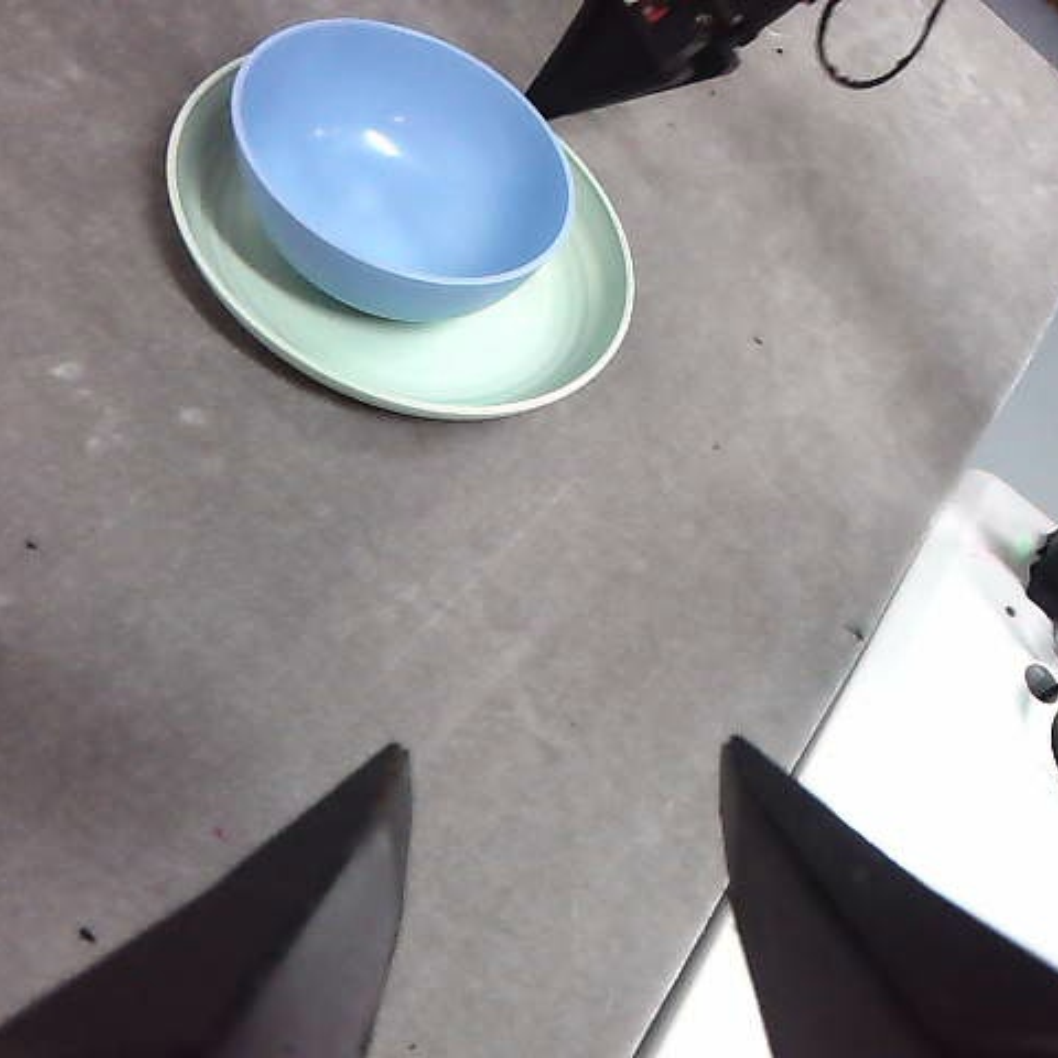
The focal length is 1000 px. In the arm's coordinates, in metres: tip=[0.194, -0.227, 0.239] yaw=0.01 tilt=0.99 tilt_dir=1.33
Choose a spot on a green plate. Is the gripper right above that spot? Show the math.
Green plate: pixel (541, 342)
Where the gripper would land: (317, 1025)
Gap right in the picture ~ 0.060 m
Gap up in the picture ~ 0.276 m
Picture right, in the arm's axes = (cos(yaw), sin(yaw)) = (cos(0.01), sin(0.01)) = (1.000, 0.010)
Picture up, in the arm's axes = (-sin(yaw), cos(yaw)) = (-0.010, 1.000)
Move = gap right * picture right + gap up * picture up = 0.060 * (1.000, 0.010) + 0.276 * (-0.010, 1.000) = (0.057, 0.277) m
New position = tip + move = (0.194, -0.227) + (0.057, 0.277) = (0.251, 0.050) m
Length of the move = sqrt(0.057**2 + 0.277**2) = 0.283 m
Lined up (within 0.02 m)? 0.283 >= 0.02, so no
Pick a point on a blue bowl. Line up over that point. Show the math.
Blue bowl: pixel (408, 181)
Where the gripper would land: (317, 1025)
Gap right in the picture ~ -0.009 m, after correcting for the viewing angle (in raw pixels, the point is right of the landing spot)
Gap up in the picture ~ 0.343 m
Picture right, in the arm's axes = (cos(yaw), sin(yaw)) = (cos(0.01), sin(0.01)) = (1.000, 0.010)
Picture up, in the arm's axes = (-sin(yaw), cos(yaw)) = (-0.010, 1.000)
Move = gap right * picture right + gap up * picture up = -0.009 * (1.000, 0.010) + 0.343 * (-0.010, 1.000) = (-0.012, 0.343) m
New position = tip + move = (0.194, -0.227) + (-0.012, 0.343) = (0.182, 0.116) m
Length of the move = sqrt((-0.012)**2 + 0.343**2) = 0.343 m
Lined up before the move (within 0.02 m)? 0.343 >= 0.02, so no
